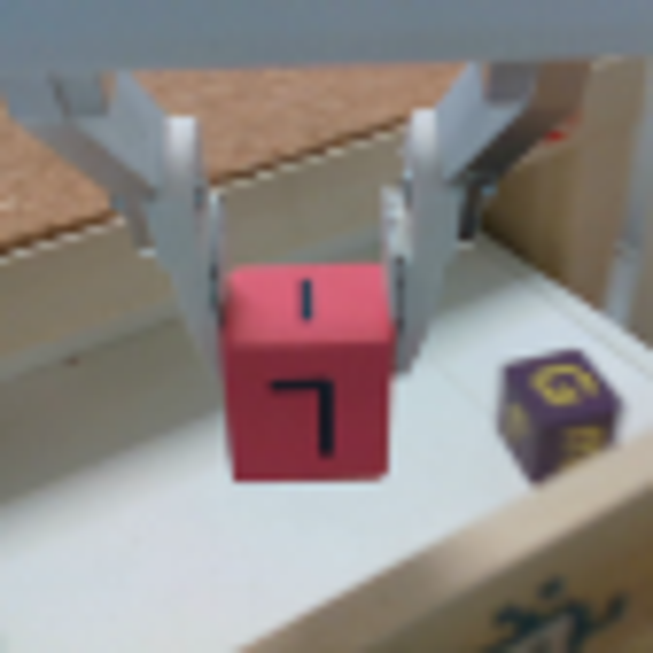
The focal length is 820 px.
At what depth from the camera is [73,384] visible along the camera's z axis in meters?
0.355

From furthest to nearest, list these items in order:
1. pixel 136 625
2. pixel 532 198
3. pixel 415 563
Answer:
pixel 532 198, pixel 136 625, pixel 415 563

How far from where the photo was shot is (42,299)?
0.267m

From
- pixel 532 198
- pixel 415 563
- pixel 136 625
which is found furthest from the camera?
pixel 532 198

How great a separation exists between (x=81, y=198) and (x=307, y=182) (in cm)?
7.6

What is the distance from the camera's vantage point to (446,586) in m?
0.198

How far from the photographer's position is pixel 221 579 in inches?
10.91

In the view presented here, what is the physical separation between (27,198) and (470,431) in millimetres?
184

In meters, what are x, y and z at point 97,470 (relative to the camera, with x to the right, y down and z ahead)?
(-0.091, 0.055, 0.317)

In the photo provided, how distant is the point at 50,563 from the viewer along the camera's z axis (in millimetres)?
285

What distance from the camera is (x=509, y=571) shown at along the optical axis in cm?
20.5

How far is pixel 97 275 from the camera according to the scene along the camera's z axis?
0.898ft

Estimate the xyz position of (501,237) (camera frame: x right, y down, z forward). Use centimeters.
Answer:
(8.7, -4.8, 42.9)

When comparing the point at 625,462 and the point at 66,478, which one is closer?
the point at 625,462

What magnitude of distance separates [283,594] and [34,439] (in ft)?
0.417

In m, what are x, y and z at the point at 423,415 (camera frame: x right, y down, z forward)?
(0.036, 0.036, 0.333)

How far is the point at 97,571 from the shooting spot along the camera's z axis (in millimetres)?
282

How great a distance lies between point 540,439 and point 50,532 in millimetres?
177

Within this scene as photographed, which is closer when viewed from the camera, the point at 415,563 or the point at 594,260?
the point at 415,563

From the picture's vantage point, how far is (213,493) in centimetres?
30.6

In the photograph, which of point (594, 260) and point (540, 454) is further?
point (594, 260)

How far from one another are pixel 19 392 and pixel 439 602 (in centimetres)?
22.7

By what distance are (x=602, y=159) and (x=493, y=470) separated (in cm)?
15.6
